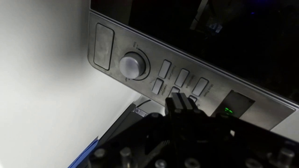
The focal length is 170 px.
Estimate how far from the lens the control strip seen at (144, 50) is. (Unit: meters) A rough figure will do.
0.19 m
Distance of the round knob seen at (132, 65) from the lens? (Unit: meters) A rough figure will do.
0.19 m
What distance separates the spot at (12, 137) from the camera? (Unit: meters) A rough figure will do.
0.20 m
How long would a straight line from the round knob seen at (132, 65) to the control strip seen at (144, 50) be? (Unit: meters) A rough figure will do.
0.02 m
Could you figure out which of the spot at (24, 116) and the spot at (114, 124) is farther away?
the spot at (114, 124)
